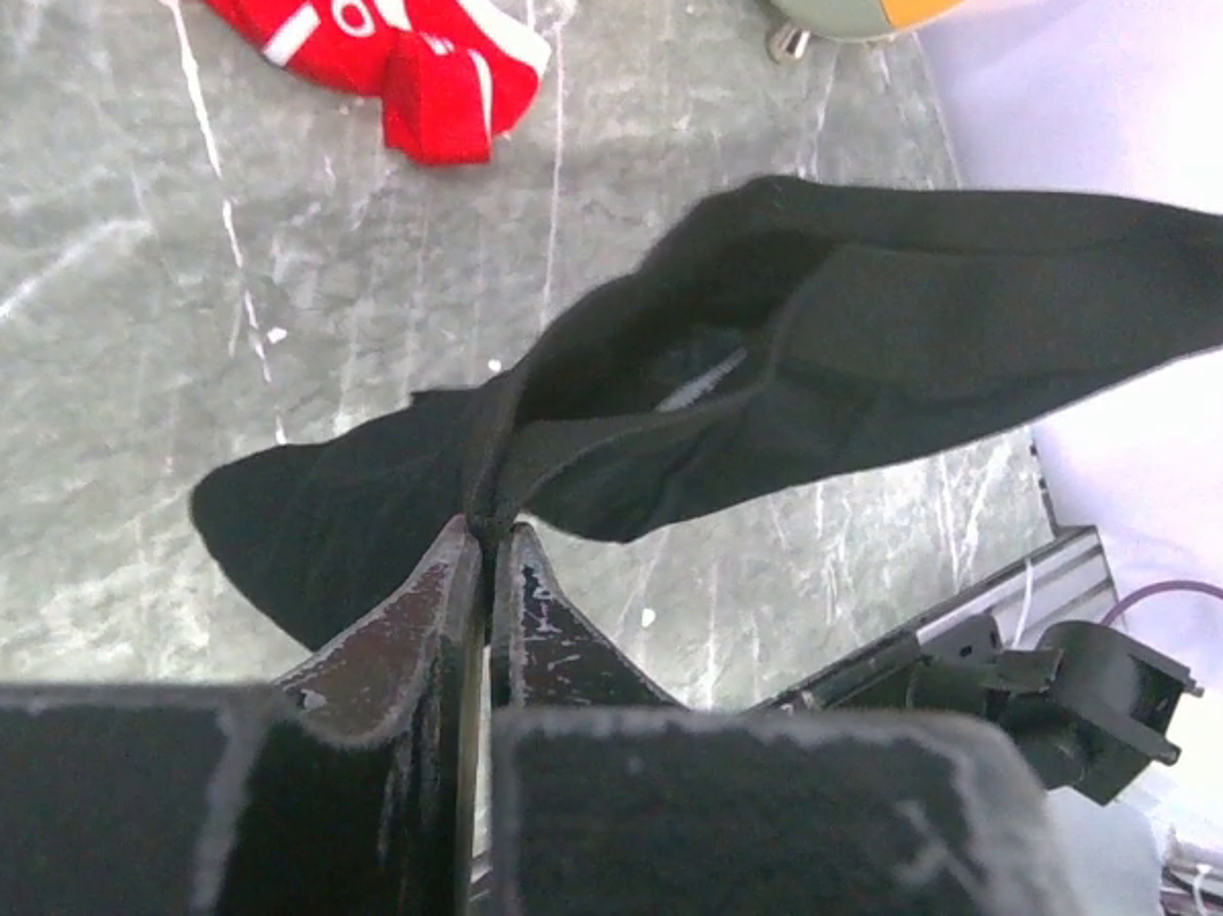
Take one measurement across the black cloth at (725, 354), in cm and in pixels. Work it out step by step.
True size ≈ 7.8 cm
Edges: (684, 219), (768, 490)
Apparent size = √((768 − 684)² + (490 − 219)²) = 284 px
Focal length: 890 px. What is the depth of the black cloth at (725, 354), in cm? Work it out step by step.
Depth = focal length × true size / apparent size = 890 × 7.8 / 284 = 24.4 cm
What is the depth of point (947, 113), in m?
0.777
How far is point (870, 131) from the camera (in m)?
0.668
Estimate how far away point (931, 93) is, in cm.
72.4
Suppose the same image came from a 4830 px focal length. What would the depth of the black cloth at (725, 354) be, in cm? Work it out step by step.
Depth = focal length × true size / apparent size = 4830 × 7.8 / 284 = 132.7 cm
